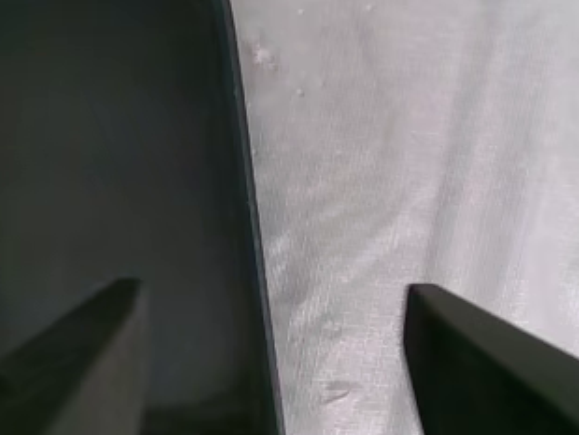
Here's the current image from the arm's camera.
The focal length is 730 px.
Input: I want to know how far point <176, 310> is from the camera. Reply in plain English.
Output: Measured from the camera, point <176, 310> is 25 cm away.
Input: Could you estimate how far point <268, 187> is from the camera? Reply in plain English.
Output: In camera coordinates, point <268, 187> has a depth of 24 cm.
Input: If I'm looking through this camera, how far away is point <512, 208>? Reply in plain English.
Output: Point <512, 208> is at a depth of 25 cm.
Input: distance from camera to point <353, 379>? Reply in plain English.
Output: Point <353, 379> appears at a camera distance of 26 cm.
